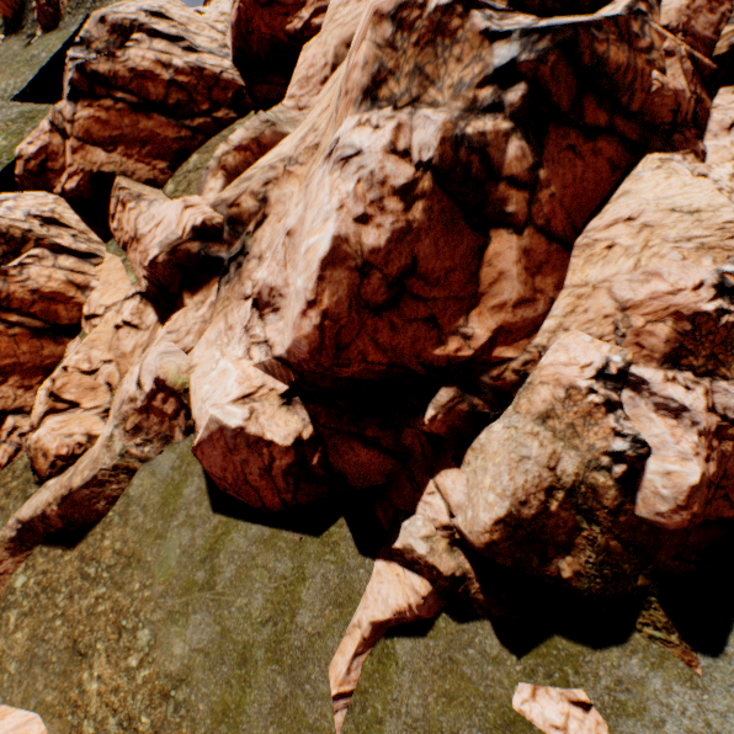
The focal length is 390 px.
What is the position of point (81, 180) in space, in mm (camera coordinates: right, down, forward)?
(-17975, -11777, 24909)

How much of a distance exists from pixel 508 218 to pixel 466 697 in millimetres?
10795

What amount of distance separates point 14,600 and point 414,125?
73.1ft

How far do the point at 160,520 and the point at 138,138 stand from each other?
2385cm

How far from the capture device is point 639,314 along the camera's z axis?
7870mm

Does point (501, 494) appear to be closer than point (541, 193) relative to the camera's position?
Yes

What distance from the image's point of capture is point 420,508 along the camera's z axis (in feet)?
33.0

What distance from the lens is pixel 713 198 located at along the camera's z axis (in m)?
7.92

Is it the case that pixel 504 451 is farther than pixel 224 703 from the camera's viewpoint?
No

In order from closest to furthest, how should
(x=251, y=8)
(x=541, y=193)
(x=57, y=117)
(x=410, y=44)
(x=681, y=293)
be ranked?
1. (x=681, y=293)
2. (x=541, y=193)
3. (x=410, y=44)
4. (x=251, y=8)
5. (x=57, y=117)

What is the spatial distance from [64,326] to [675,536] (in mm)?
27229

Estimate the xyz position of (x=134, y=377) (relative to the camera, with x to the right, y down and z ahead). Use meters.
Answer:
(-9.73, 0.44, 16.59)

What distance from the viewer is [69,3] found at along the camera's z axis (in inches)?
2030

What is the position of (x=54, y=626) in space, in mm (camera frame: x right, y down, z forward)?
(-11234, 9338, 14269)

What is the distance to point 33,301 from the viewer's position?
21.1 metres

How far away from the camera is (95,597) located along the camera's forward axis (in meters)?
14.0

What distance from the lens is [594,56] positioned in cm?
919

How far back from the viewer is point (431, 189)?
9.32 metres

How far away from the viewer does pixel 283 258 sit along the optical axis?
1348 cm

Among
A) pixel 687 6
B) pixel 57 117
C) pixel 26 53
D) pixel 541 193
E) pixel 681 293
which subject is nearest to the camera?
pixel 681 293

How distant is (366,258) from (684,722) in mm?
11026

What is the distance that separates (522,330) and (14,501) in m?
22.8

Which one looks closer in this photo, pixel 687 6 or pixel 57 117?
pixel 687 6
